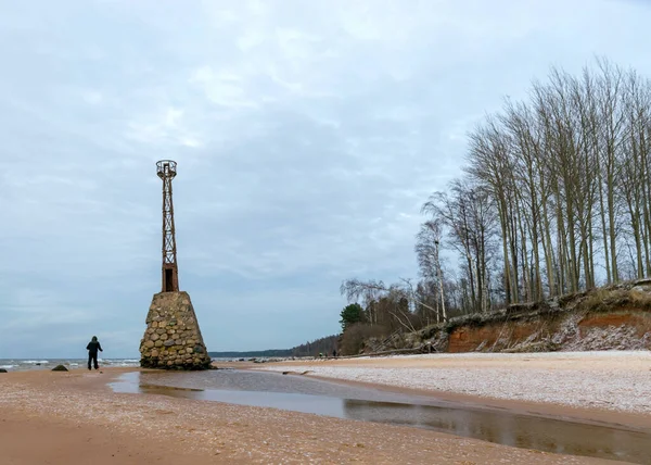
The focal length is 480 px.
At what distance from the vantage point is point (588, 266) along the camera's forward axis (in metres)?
30.1

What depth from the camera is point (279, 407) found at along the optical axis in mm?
10375

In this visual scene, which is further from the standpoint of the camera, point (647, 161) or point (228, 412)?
point (647, 161)

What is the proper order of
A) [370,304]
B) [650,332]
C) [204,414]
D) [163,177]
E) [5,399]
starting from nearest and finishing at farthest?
1. [204,414]
2. [5,399]
3. [650,332]
4. [163,177]
5. [370,304]

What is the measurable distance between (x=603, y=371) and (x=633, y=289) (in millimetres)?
11048

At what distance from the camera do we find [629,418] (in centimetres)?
851

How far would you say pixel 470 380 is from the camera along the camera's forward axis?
14.8 meters

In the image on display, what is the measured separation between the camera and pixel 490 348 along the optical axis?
1136 inches

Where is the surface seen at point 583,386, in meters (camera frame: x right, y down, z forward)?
(6.39, 3.81, 11.95)

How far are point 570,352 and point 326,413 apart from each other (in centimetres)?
1551

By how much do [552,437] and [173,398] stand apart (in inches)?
328

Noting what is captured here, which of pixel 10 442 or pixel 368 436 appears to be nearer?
pixel 10 442

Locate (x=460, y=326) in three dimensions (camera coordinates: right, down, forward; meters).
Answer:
(9.11, 6.33, 32.50)

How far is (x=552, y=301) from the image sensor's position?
1061 inches

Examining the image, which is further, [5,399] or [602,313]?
[602,313]

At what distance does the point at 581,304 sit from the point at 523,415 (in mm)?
18042

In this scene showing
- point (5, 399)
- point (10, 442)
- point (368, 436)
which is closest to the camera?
point (10, 442)

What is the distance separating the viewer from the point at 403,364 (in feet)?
76.9

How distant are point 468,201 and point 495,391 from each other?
3086 cm

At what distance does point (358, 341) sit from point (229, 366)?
19.5 meters

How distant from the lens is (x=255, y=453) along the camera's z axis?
17.4 feet

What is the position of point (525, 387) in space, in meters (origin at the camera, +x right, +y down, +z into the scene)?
(5.25, 4.06, 12.65)

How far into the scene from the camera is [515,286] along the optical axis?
3481cm
